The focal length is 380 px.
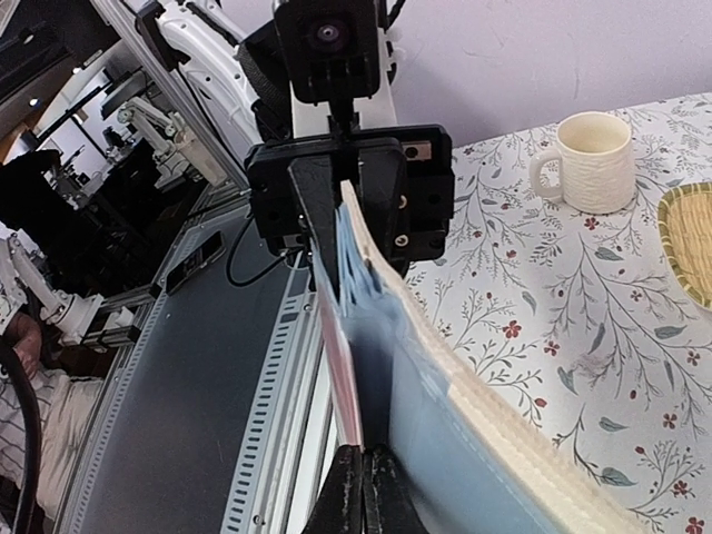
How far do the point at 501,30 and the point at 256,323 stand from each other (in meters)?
0.584

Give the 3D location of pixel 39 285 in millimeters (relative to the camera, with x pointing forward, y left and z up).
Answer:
(741, 823, -53)

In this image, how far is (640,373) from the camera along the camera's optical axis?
0.256 meters

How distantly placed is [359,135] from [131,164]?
3.797 meters

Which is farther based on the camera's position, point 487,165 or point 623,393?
point 487,165

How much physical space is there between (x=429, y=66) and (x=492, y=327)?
0.432 m

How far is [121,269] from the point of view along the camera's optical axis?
116.91 inches

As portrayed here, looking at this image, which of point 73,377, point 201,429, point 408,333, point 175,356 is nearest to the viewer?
point 408,333

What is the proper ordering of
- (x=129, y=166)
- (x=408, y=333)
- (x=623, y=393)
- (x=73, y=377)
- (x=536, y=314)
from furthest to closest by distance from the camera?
(x=129, y=166) > (x=73, y=377) > (x=536, y=314) > (x=623, y=393) > (x=408, y=333)

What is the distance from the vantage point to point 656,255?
0.311 metres

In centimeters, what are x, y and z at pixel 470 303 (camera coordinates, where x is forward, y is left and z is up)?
(39.4, -12.1, -4.1)

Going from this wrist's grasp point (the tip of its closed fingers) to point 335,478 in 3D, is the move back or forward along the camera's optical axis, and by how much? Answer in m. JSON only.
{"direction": "back", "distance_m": 0.019}

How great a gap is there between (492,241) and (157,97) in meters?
1.141

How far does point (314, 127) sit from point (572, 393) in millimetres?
292

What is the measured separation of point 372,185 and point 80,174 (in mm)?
3763

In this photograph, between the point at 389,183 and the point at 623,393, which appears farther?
the point at 623,393

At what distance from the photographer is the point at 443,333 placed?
386mm

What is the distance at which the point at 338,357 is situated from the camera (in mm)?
93

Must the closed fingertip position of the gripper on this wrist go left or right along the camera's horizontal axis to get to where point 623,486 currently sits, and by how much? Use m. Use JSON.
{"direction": "right", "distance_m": 0.205}

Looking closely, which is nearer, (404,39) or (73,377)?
(404,39)

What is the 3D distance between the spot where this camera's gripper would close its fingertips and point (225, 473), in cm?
38.1

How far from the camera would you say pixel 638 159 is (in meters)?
0.397

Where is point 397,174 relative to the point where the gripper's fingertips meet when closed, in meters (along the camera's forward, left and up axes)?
(0.056, -0.015, 0.089)

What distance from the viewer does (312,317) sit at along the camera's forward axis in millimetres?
487

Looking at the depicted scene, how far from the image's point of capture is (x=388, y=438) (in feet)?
0.285

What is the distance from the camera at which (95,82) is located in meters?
3.288

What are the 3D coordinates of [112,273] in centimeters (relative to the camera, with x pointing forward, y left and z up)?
(288.4, 216.8, -7.3)
